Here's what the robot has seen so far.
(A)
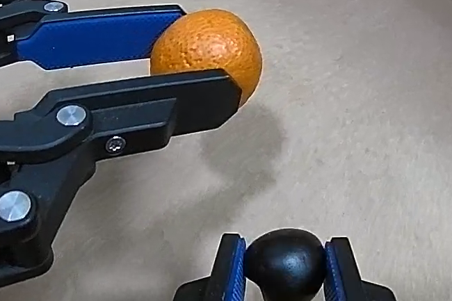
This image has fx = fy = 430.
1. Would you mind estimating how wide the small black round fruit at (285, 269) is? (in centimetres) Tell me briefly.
Approximately 2.1 cm.
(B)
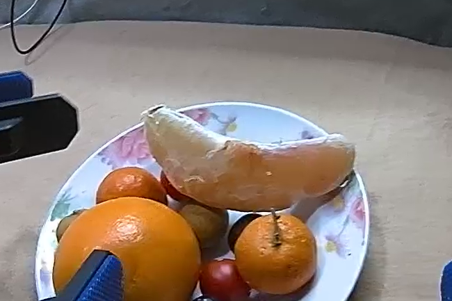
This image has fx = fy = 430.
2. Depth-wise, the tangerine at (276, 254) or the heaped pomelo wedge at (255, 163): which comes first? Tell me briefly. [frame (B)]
Going with the tangerine.
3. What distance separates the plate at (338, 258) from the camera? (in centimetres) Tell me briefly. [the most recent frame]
18.8 cm or so.
